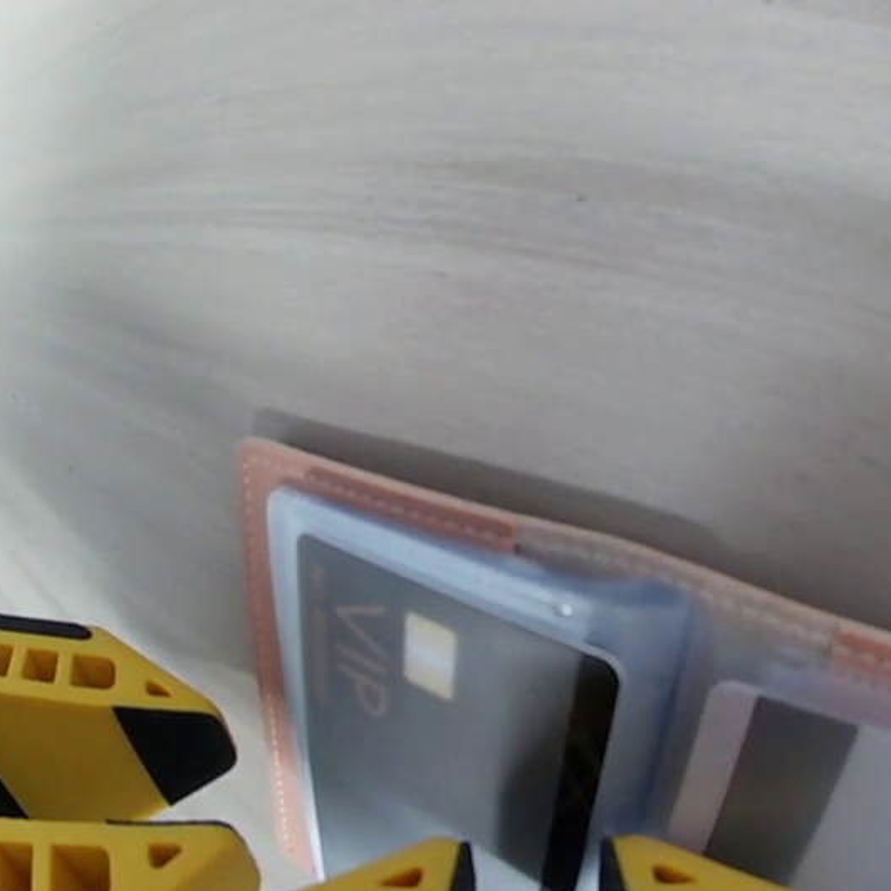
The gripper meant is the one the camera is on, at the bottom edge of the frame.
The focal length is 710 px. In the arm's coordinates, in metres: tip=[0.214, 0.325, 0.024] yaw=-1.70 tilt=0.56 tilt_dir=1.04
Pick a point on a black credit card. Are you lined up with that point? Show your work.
Black credit card: pixel (457, 720)
Going straight down, the gripper lands at: (573, 861)
Gap right in the picture ≈ -0.018 m
Gap up in the picture ≈ 0.018 m
Picture right, in the arm's axes = (cos(yaw), sin(yaw)) = (cos(-1.70), sin(-1.70)) = (-0.129, -0.992)
Picture up, in the arm's axes = (-sin(yaw), cos(yaw)) = (0.992, -0.129)
Move = gap right × picture right + gap up × picture up = -0.018 × (-0.129, -0.992) + 0.018 × (0.992, -0.129) = (0.020, 0.016) m
Target = tip + move = (0.214, 0.325) + (0.020, 0.016) = (0.234, 0.341) m
Distance to move = √(0.020² + 0.016²) = 0.026 m
Lined up (within 0.02 m)? 0.026 ≥ 0.02, so no
